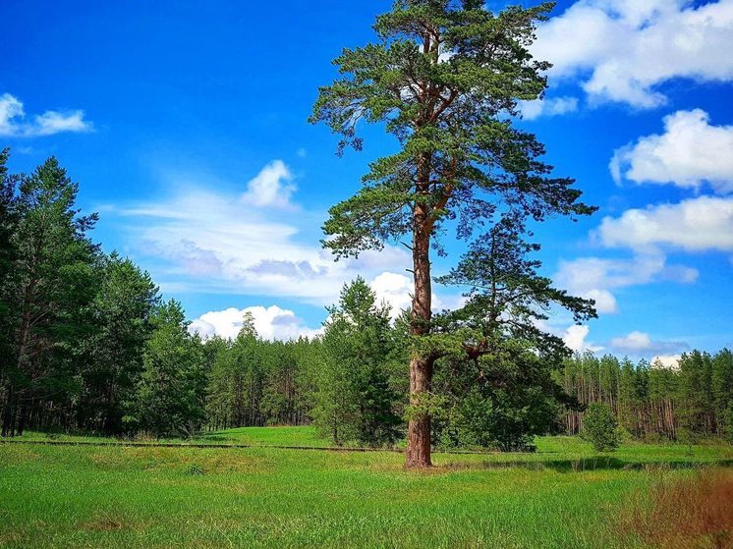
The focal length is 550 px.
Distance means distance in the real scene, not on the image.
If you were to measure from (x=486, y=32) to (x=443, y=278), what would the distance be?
9298mm

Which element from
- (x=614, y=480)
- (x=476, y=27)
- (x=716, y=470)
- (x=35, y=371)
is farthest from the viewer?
(x=35, y=371)

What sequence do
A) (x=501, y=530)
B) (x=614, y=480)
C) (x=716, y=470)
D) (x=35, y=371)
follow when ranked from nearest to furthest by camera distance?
(x=501, y=530), (x=716, y=470), (x=614, y=480), (x=35, y=371)

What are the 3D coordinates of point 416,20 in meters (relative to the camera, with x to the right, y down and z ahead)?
(1.89, -9.70, 20.80)

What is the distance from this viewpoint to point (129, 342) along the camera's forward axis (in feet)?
155

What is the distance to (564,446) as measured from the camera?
2714 inches

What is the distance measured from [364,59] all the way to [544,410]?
27.4 metres

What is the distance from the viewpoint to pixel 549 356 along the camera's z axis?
19312mm

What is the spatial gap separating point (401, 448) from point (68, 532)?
24.4 meters

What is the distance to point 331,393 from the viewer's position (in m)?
42.2

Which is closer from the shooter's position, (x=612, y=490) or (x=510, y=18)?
(x=612, y=490)

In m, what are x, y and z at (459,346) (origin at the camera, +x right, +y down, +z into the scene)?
(3.12, 2.41, 18.33)

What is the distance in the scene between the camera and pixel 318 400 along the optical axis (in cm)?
4469

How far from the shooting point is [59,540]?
8102mm

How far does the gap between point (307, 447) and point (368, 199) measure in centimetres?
1451

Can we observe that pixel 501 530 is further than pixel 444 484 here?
No

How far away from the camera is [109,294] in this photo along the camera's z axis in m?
47.6

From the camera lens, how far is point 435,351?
787 inches

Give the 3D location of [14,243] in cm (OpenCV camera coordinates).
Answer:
(-2298, -205, 3559)

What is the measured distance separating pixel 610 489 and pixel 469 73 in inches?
540

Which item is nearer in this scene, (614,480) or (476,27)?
(614,480)

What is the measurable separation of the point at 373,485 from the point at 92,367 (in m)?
37.9

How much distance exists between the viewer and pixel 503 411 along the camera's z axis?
131ft
